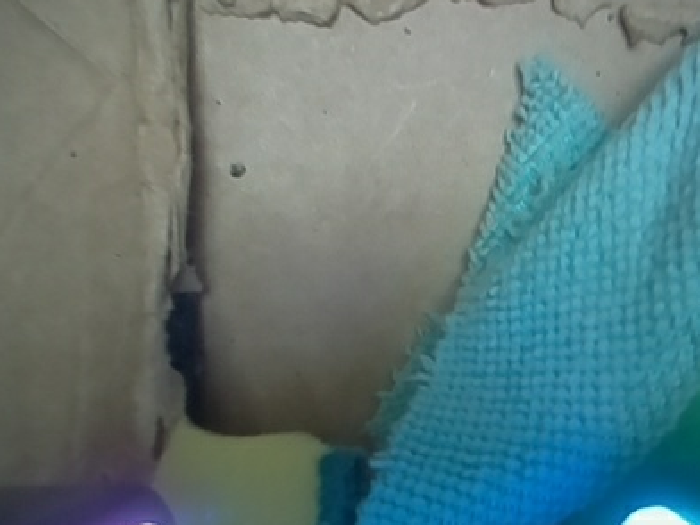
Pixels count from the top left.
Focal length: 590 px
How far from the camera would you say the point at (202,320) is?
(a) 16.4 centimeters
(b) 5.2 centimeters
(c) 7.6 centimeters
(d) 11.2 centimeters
(d)

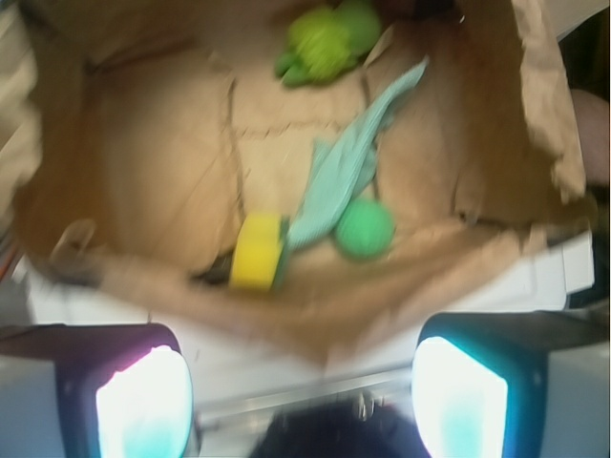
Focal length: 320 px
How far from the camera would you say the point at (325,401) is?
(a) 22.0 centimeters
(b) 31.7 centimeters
(a)

